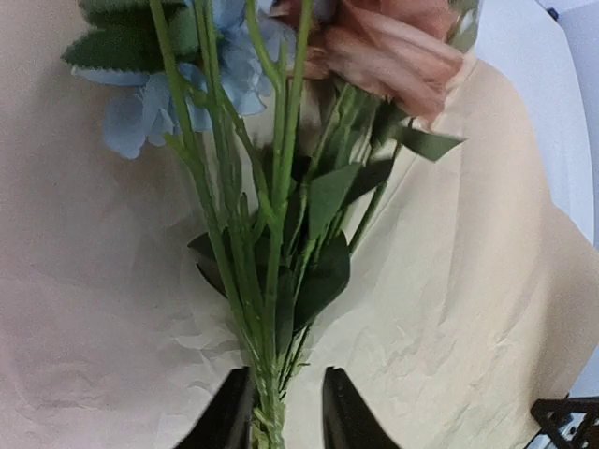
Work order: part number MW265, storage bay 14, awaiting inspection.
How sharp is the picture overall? Somewhat soft and slightly blurry
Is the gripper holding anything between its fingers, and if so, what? Possibly the bundled green stems
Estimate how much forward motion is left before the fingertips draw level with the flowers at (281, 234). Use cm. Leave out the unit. 2.1
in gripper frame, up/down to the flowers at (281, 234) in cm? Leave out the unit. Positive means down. -4.2
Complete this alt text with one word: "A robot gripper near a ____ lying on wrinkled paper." bouquet
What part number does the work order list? The work order lists part number MW265.
